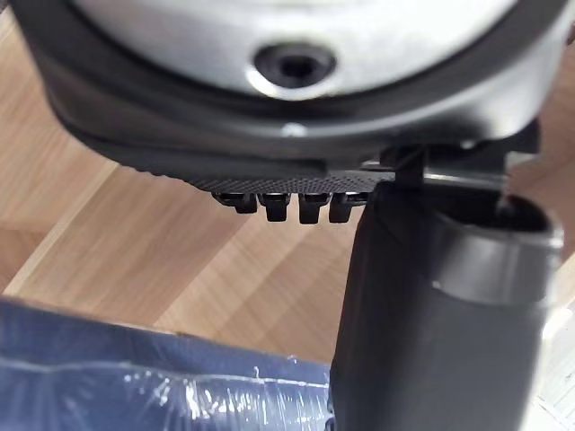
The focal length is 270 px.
What's the range from the camera to point [305, 217]? Report lengths in cm. Tell me briefly. Answer: Maybe 14.7 cm.
Range to point [446, 406]? Report lengths in cm. Tell me briefly. Answer: Close to 5.0 cm.
Which has the larger distance to the camera, point [232, 185] or point [77, 396]? Tell me briefly. Answer: Looks like point [232, 185].
What's the distance to point [465, 157] from the camera position? Report lengths in cm. Tell me briefly. Answer: Estimated at 5.2 cm.
